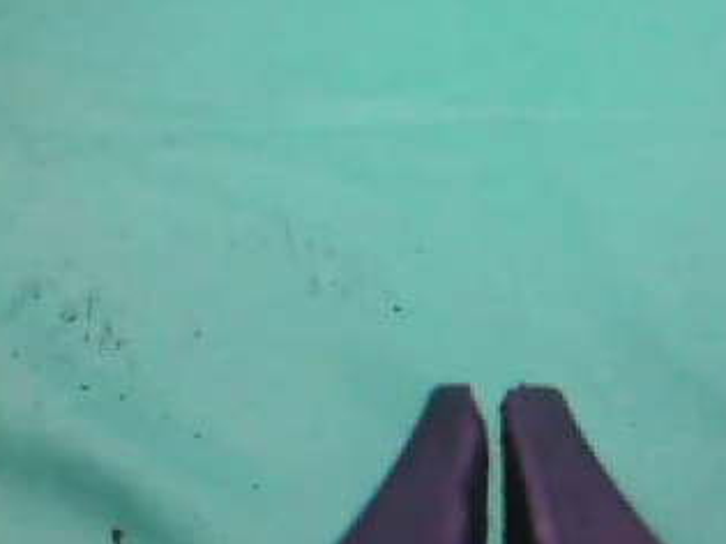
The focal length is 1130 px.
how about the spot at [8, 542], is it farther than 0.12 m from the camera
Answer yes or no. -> Yes.
